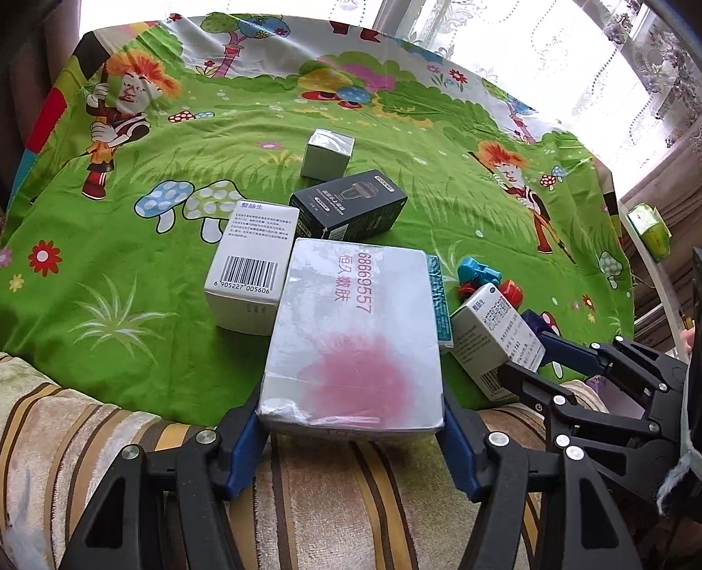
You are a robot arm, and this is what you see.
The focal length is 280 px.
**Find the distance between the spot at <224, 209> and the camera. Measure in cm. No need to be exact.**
It's 20 centimeters away.

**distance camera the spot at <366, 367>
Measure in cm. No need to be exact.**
The spot at <366, 367> sits about 10 centimeters away.

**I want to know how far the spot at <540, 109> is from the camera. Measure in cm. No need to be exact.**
The spot at <540, 109> sits about 49 centimeters away.

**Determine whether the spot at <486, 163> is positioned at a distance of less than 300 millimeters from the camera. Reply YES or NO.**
NO

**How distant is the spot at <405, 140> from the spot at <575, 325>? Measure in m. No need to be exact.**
I'd say 0.33 meters.

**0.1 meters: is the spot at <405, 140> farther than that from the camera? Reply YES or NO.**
YES

